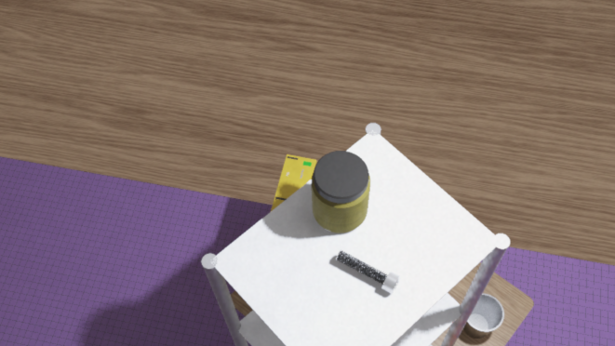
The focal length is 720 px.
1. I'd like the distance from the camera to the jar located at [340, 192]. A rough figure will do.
It's 878 millimetres away.
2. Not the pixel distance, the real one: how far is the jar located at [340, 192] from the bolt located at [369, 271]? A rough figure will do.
Somewhere around 114 millimetres.
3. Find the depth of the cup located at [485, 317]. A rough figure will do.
About 1476 millimetres from the camera.
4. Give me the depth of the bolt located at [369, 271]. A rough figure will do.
Approximately 914 millimetres.
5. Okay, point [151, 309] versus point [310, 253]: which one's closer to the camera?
Point [310, 253], it seems.
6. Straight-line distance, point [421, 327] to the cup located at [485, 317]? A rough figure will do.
Around 345 millimetres, point to point.
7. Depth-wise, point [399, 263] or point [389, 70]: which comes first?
Point [399, 263] is nearer the lens.
